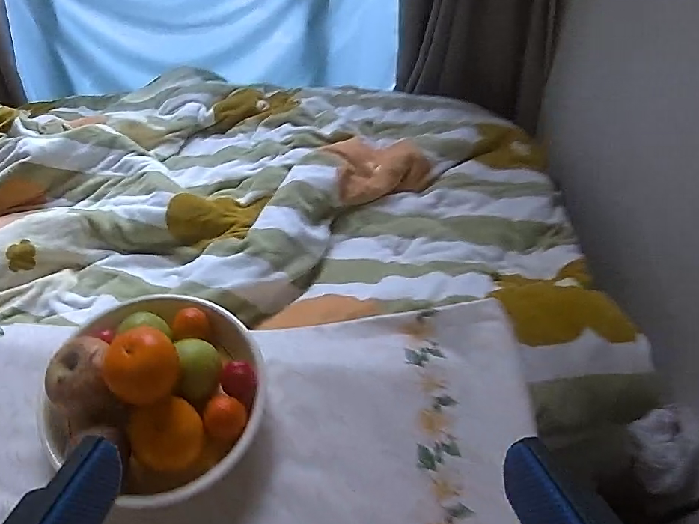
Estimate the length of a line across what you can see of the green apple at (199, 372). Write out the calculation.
True span ≈ 5.0 cm
Edges: (197, 338), (201, 402)
Span in the image = √((201 - 197)² + (402 - 338)²) = 64 px
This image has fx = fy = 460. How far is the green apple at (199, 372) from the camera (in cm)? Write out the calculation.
Depth = focal length × true span / span in the image = 460 × 5.0 / 64 = 35.9 cm
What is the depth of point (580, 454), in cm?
59.2
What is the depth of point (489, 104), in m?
1.26
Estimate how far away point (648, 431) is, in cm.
61.3
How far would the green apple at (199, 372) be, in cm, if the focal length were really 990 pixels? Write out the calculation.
Depth = focal length × true span / span in the image = 990 × 5.0 / 64 = 77.3 cm
